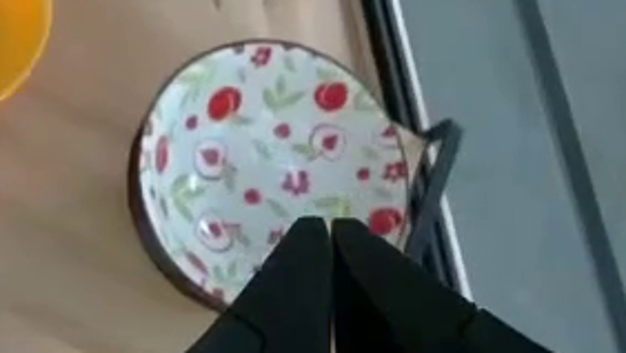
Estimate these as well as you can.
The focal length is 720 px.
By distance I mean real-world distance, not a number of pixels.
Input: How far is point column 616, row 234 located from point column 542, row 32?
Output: approx 56.2 cm
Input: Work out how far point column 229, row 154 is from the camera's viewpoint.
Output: It's 34.8 cm away.
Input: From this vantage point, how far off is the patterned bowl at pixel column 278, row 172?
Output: It's about 35.5 cm away.
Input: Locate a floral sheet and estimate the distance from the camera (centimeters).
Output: I can't answer that: there isn't a floral sheet in the photo.
